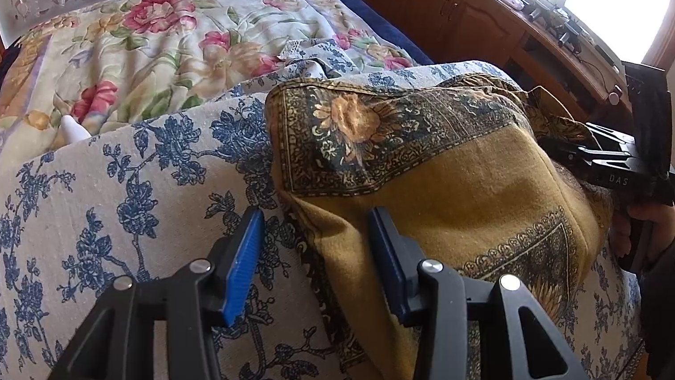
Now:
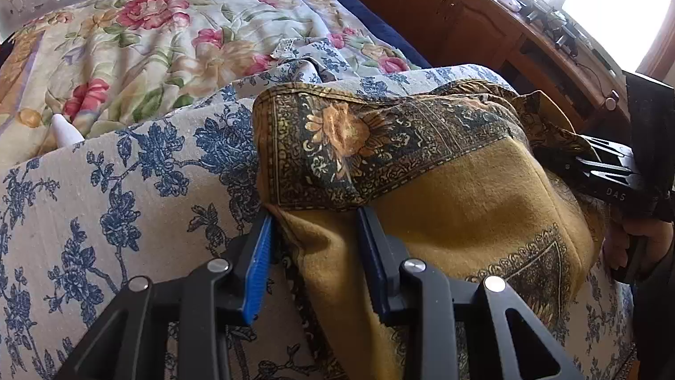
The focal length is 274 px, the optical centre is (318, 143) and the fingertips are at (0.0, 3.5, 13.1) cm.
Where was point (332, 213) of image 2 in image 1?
[345, 199]
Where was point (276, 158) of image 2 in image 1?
[287, 143]
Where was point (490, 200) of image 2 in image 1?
[497, 183]
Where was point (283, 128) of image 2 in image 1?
[292, 115]
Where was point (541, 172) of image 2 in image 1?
[545, 158]
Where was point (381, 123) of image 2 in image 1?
[391, 112]
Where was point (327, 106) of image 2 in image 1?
[336, 97]
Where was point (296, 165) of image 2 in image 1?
[306, 149]
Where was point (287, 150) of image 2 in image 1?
[297, 135]
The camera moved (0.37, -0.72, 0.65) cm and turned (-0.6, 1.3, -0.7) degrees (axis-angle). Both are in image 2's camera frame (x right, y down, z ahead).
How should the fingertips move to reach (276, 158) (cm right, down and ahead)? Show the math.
Same point in image 1: (287, 143)
Lens distortion: small
Without the rotation = (287, 143) rotated by (0.6, -1.3, 0.7) degrees = (281, 140)
Parallax in y = 140 - 158 = -18 px
Pixels from centre = 140 - 143 = -3 px
Depth = (focal length * move down - pixels from centre * move ahead) / parallax = (274 * (-0.72) - (-3) * 0.65) / (-18) = (-197.28 - (-1.95)) / (-18) = -195.33 / (-18) = 10.9 cm
Right of the camera = (x - centre x) * depth / focal length = (276 - 318) * 10.9 / 274 = -1.7 cm
Down from the camera = (y - centre y) * depth / focal length = (158 - 143) * 10.9 / 274 = 0.6 cm
Offset = (right, down, depth) - fingertips = (-1.7, 0.6, 10.9) - (0.0, 3.5, 13.1) = (-1.7, -2.9, -2.2) cm
Would closing now pinch that exact spot? no
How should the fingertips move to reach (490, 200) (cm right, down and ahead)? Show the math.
Same point in image 1: (497, 183)
Lens distortion: too large to triangulate
Depth ≈ 11.2 cm
Right of the camera ≈ 8.4 cm
Down from the camera ≈ 2.8 cm
Offset = (right, down, depth) - fingertips = (8.4, 2.8, 11.2) - (0.0, 3.5, 13.1) = (8.4, -0.7, -1.9) cm
Would closing now pinch that exact spot? no
